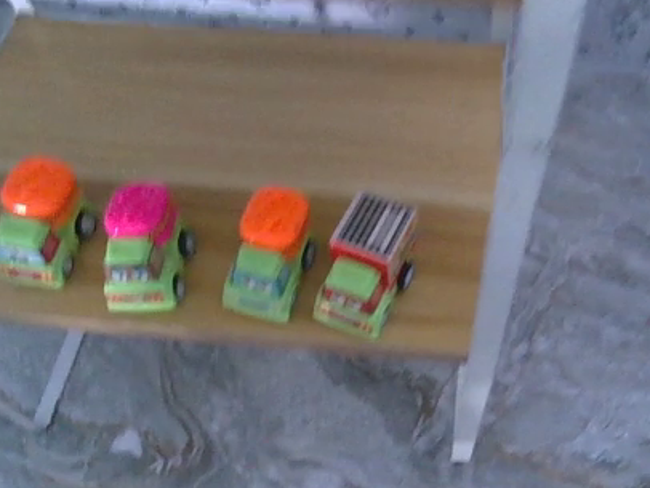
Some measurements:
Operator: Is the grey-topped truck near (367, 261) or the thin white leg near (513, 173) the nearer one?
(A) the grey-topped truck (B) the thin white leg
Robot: (B) the thin white leg
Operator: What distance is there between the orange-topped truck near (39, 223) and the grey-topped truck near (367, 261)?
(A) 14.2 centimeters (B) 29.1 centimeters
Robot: (A) 14.2 centimeters
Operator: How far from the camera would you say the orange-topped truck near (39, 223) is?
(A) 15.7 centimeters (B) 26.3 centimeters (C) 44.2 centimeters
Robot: (B) 26.3 centimeters
